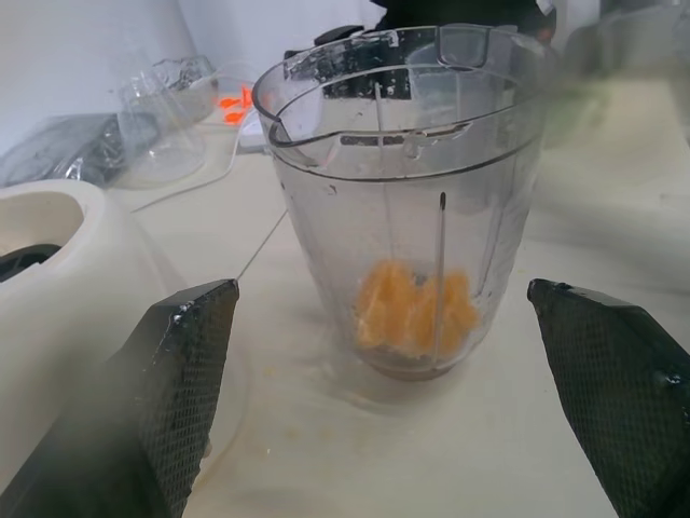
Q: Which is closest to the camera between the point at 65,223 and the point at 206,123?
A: The point at 65,223
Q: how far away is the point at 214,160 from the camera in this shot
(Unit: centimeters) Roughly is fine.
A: 52 centimetres
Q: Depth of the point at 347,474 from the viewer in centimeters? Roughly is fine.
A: 22 centimetres
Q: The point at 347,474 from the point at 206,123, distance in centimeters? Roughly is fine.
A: 54 centimetres
